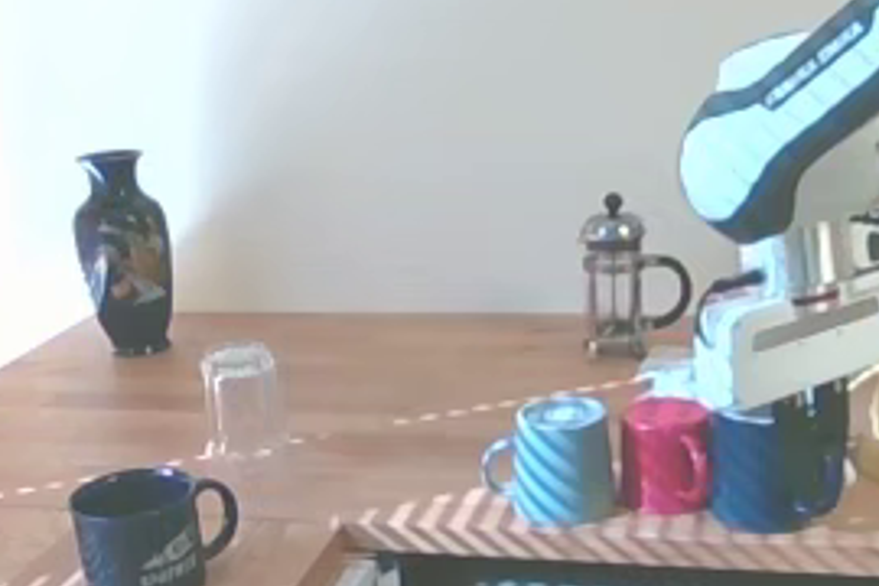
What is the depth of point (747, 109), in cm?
79.6
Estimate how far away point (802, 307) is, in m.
0.956
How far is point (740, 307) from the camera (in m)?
0.934
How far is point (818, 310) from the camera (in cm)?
97.5
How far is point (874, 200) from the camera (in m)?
0.855
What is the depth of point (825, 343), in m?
0.979
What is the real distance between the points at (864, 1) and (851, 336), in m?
0.335
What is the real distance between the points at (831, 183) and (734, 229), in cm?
6.6
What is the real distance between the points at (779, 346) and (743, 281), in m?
0.055
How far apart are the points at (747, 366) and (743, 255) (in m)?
0.086
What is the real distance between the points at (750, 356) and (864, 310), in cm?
12.4
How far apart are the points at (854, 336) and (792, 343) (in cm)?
6.5
